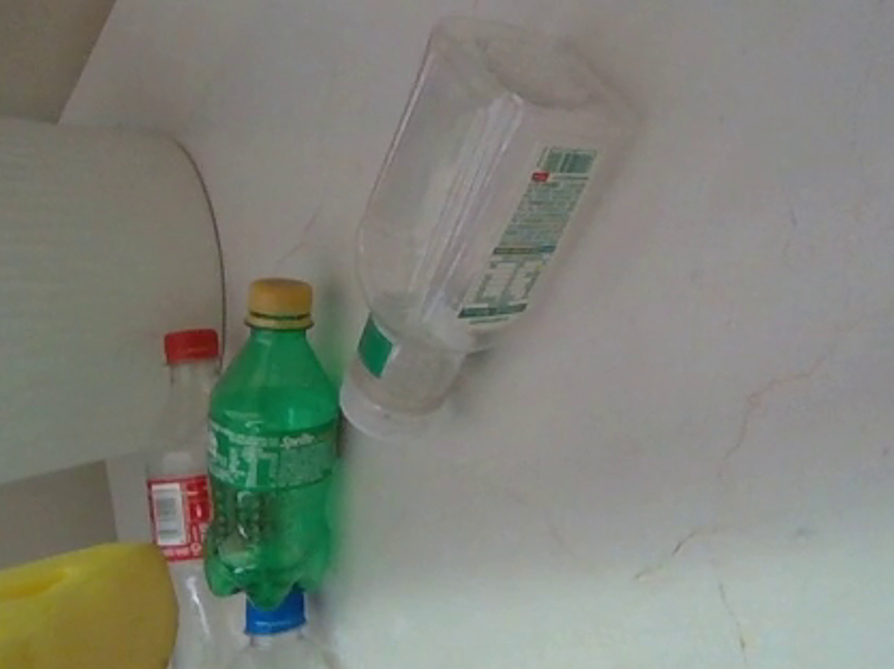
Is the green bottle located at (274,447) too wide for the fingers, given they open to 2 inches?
Yes

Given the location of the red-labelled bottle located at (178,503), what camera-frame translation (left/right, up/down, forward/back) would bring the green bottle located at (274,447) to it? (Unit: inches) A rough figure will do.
3 inches to the left, then 2 inches down, then 2 inches forward

